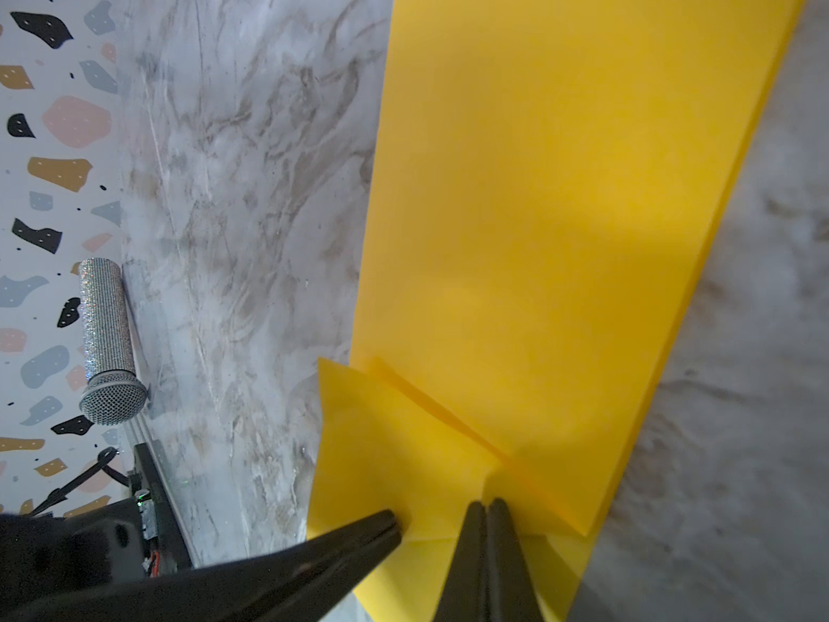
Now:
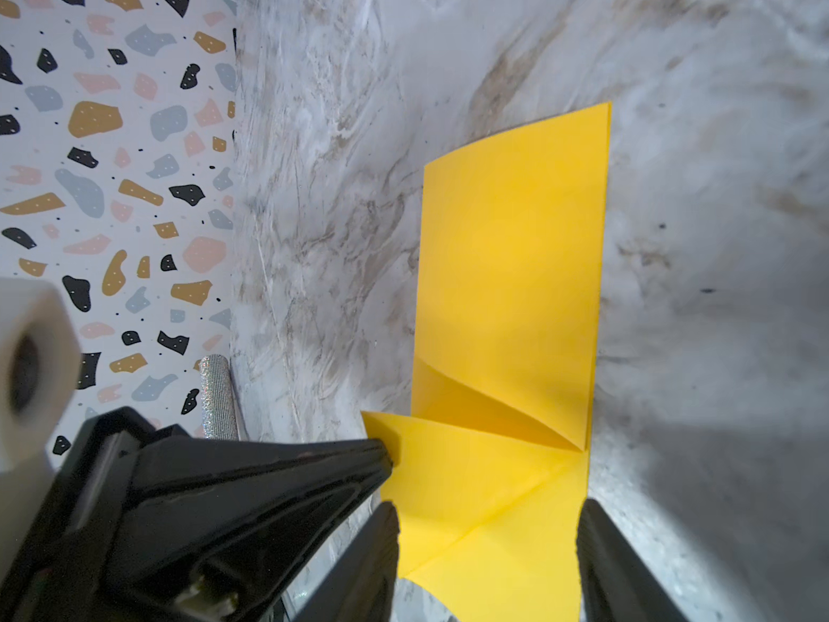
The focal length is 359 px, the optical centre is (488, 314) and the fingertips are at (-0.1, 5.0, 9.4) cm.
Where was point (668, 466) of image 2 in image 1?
[790, 579]
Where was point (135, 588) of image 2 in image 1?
out of view
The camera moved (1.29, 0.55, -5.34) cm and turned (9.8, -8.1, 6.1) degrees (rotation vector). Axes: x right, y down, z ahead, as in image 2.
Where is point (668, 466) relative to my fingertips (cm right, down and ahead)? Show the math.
Match in image 1: (790, 579)
Lens distortion: small
Corrected for the turn = (790, 579) rotated by (-9.8, 8.1, -6.1) degrees = (999, 698)
Shift in x = 999 − 668 = 331 px
Pixels from centre = 999 − 488 = 511 px
Depth = (focal length × move right − pixels from centre × move ahead) ÷ shift = (359 × 1.29 − 511 × (-5.34)) ÷ 331 = (463.11 − (-2728.74)) ÷ 331 = 3191.85 ÷ 331 = 9.6 cm
Right of the camera ≈ 4.8 cm
Down from the camera ≈ 3.8 cm
Offset = (right, down, depth) − fingertips = (4.8, 3.8, 9.6) − (-0.1, 5.0, 9.4) = (4.9, -1.2, 0.2) cm
Between the fingers? maybe
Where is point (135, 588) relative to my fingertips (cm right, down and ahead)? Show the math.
Match in image 1: out of view, so can't triangulate
Estimated depth ≈ 9.9 cm
Right of the camera ≈ -9.8 cm
Down from the camera ≈ 7.1 cm
Offset = (right, down, depth) − fingertips = (-9.8, 7.1, 9.9) − (-0.1, 5.0, 9.4) = (-9.7, 2.1, 0.5) cm
Between the fingers? no
